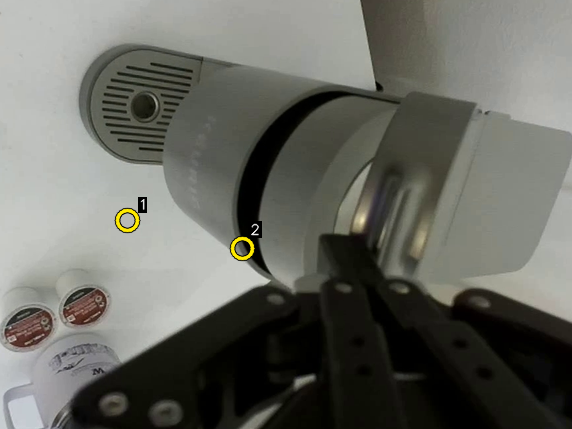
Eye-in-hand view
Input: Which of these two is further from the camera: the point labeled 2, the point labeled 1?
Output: the point labeled 1
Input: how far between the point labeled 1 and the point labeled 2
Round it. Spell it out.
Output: thirty centimetres
